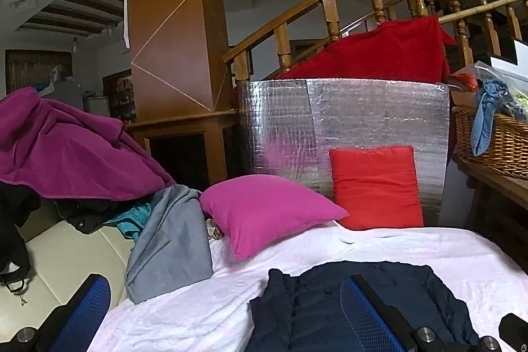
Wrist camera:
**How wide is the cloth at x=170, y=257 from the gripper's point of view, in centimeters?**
23.3

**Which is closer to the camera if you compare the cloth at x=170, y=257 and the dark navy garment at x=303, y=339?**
dark navy garment

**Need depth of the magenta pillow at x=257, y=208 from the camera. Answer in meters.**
0.779

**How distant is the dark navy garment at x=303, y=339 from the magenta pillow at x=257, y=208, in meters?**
0.422

